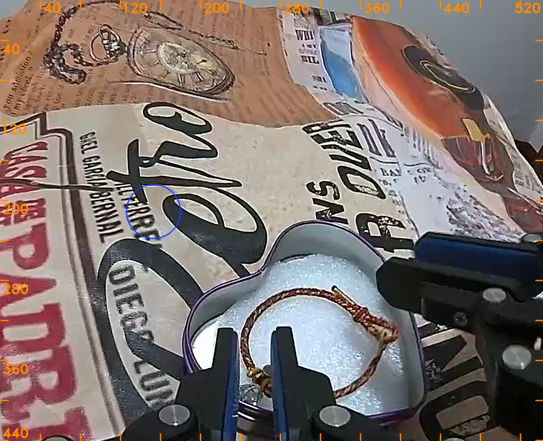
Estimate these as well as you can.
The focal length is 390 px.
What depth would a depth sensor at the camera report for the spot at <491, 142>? 0.507m
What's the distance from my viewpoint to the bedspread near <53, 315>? 0.155m
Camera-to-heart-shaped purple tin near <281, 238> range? 0.181m
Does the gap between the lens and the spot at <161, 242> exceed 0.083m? yes
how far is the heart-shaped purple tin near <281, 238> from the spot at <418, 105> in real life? 0.457m
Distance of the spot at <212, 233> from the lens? 0.206m
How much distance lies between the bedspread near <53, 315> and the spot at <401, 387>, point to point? 0.158m
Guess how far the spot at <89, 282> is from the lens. 0.172m
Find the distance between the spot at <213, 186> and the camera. 0.236m
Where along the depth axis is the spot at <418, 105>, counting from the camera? 0.540m
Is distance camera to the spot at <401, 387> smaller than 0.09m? no
